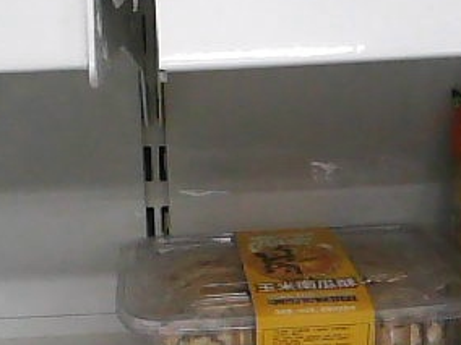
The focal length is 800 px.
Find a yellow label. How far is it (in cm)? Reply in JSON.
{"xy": [314, 305], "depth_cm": 49.1}
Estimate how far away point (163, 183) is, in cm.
62.8
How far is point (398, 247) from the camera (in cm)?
58.4
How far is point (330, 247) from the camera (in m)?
0.58
